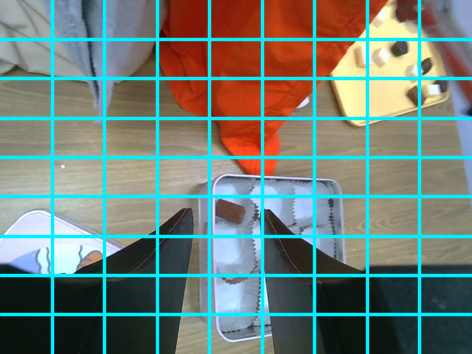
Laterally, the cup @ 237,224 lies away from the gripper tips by 0.6 cm right.
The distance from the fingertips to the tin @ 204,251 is 20.4 cm.
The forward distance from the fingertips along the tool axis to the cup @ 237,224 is 10.7 cm.
